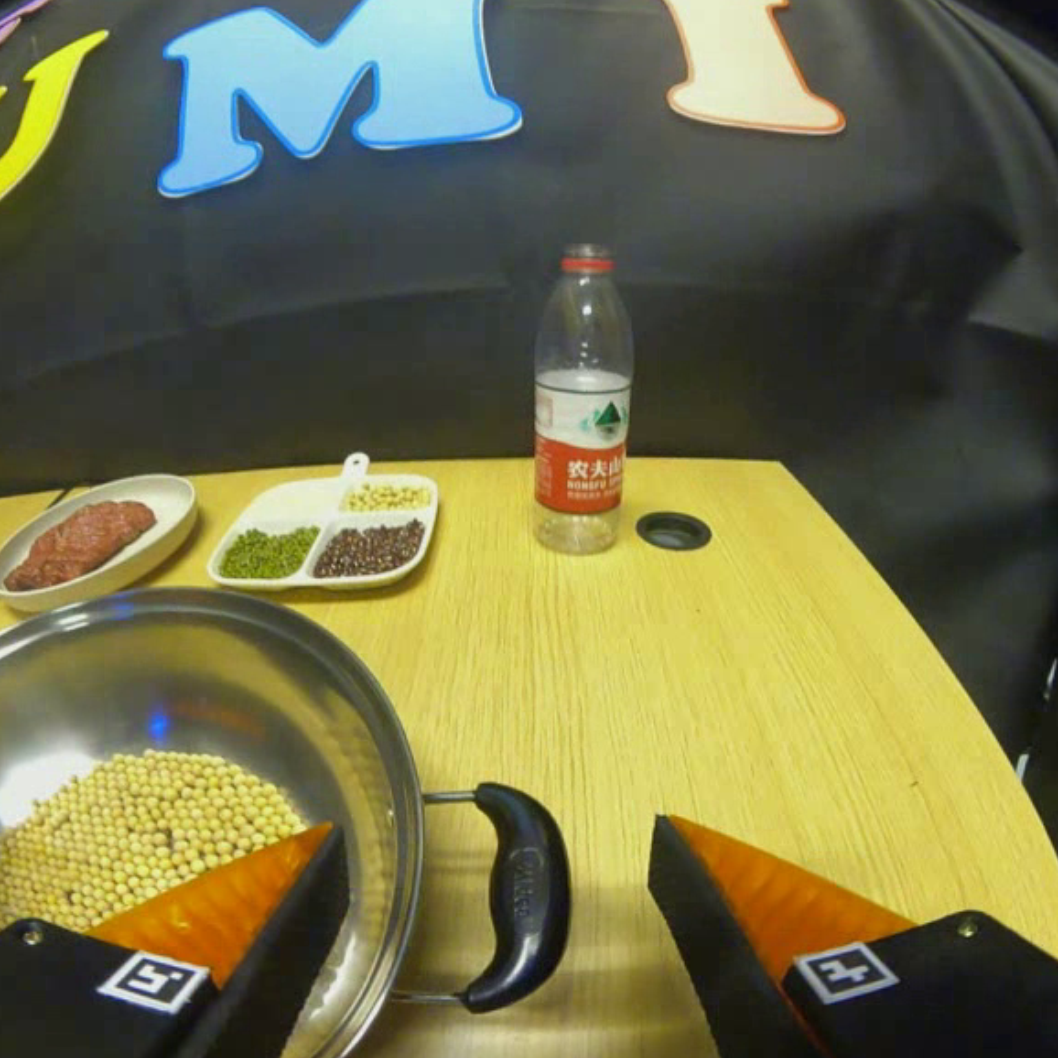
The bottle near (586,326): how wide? 5.8 cm
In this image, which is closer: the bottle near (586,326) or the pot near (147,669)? the pot
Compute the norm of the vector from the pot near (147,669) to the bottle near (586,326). 31.8 cm
